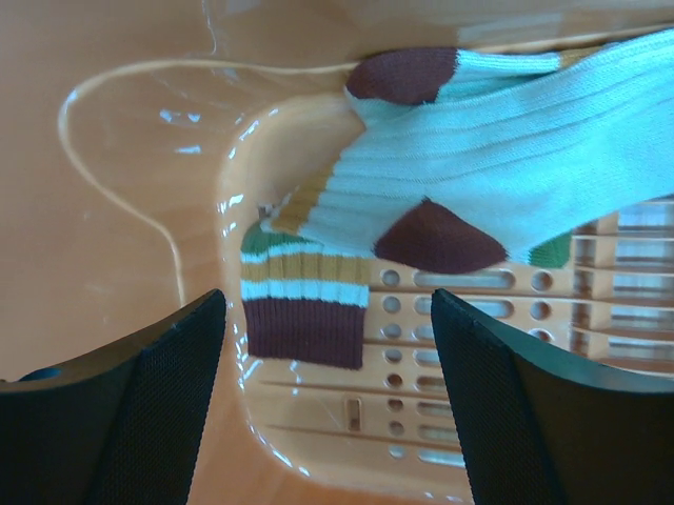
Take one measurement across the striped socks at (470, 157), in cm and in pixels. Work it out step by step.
Real size ~ 8.3 cm
Edges: (463, 50), (479, 268)
Size in the image = sqrt((479 - 463)**2 + (268 - 50)**2) = 219 px
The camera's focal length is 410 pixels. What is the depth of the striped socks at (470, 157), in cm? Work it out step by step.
Distance from the camera = focal length * real size / size in the image = 410 * 8.3 / 219 = 15.5 cm
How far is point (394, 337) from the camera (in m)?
0.24
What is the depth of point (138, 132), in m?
0.17
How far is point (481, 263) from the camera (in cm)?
15.1
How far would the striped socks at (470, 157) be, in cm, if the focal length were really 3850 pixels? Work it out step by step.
Distance from the camera = focal length * real size / size in the image = 3850 * 8.3 / 219 = 145.9 cm
